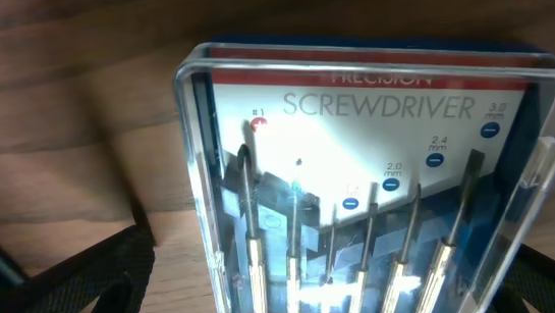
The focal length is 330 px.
- Which of the image's two halves, right or left, should you print if you want the part of the case near 378,149 out of the print?
= left
- In photo terms, if a rope tied to the screwdriver near 446,248 is pulled rightwards, does the screwdriver near 446,248 move away from the centre or toward the centre?
= away from the centre
- Would the centre of the photo get closer to the case near 378,149 if the case near 378,149 were nudged slightly rightward?
= no
- To put the screwdriver near 446,248 dead centre, is aiming the camera a bit more to the right the correct fix?
= yes
